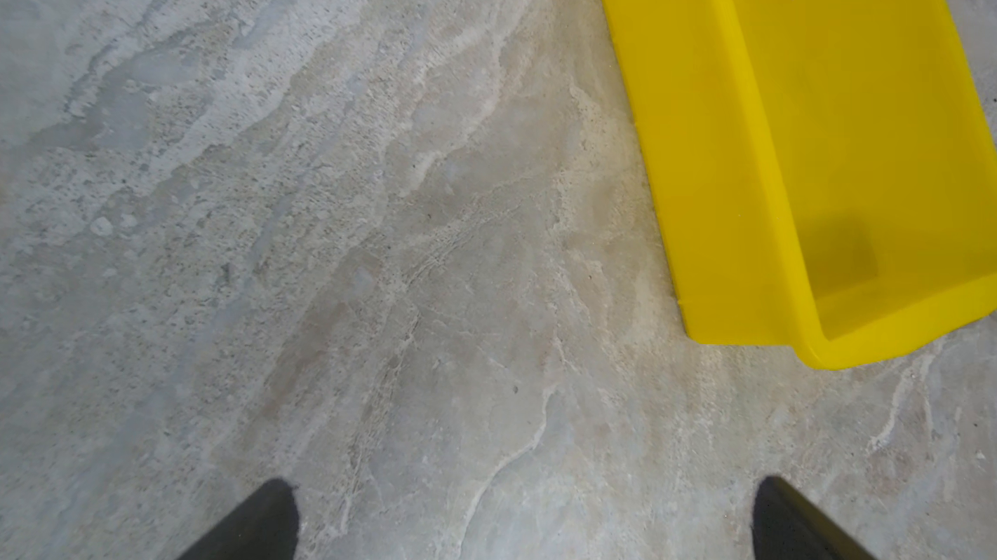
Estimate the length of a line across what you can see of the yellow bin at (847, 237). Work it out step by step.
Physical size ~ 18.1 cm
Edge pixels: (633, 113), (956, 32)
Size in pixels = sqrt((956 - 633)**2 + (113 - 32)**2) = 333 px
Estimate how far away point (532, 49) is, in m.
0.234
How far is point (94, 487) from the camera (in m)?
0.146
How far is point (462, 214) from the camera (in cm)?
20.5
